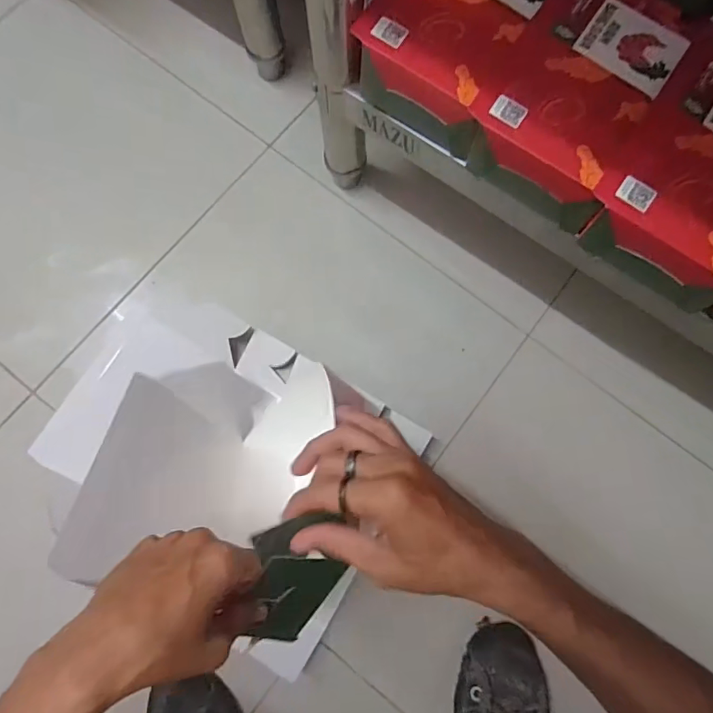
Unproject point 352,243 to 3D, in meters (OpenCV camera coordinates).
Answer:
(-0.005, -0.151, 0.688)

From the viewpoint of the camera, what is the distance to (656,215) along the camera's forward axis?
35.6 centimetres

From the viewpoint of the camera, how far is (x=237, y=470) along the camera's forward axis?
503 millimetres

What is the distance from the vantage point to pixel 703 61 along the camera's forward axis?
382mm

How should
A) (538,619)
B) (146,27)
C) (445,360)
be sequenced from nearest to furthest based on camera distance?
(538,619), (445,360), (146,27)

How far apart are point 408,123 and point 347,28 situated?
0.284 ft

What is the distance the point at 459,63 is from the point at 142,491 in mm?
433

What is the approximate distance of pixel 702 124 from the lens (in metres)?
0.366

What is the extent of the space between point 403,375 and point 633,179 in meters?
0.374

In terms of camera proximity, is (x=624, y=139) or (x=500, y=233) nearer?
(x=624, y=139)

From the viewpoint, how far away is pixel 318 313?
694mm

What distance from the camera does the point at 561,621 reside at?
273mm

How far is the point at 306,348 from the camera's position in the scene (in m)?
0.687

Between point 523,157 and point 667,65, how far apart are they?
0.138m

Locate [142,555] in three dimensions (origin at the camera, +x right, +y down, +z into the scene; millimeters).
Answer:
(-120, 112, 300)

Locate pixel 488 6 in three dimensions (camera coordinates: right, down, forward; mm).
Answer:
(104, -275, 392)

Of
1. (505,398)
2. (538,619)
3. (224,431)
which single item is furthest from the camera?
(505,398)

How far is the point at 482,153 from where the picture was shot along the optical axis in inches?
15.92

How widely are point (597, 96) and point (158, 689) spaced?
65.6 cm

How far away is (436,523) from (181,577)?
140mm

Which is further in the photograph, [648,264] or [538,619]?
[648,264]

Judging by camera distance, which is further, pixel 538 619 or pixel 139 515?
pixel 139 515

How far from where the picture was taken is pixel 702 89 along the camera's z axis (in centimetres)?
37.4
